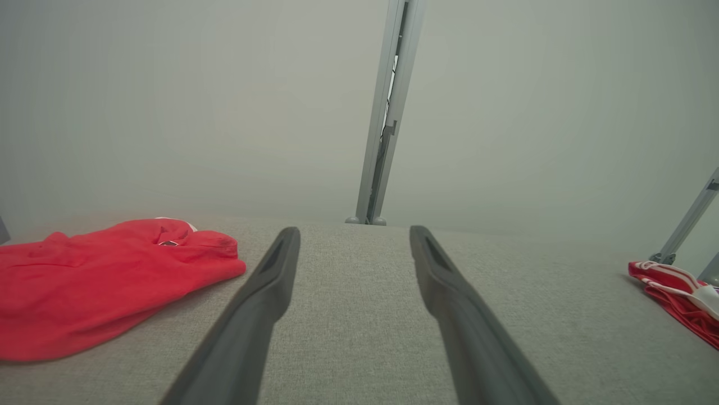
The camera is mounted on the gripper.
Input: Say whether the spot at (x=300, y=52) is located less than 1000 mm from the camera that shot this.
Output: Yes
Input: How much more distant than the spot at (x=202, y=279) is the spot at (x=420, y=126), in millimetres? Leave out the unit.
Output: 420
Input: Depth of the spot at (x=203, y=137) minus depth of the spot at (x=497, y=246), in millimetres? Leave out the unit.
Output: 177
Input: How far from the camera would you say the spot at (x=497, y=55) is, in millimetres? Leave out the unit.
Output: 604
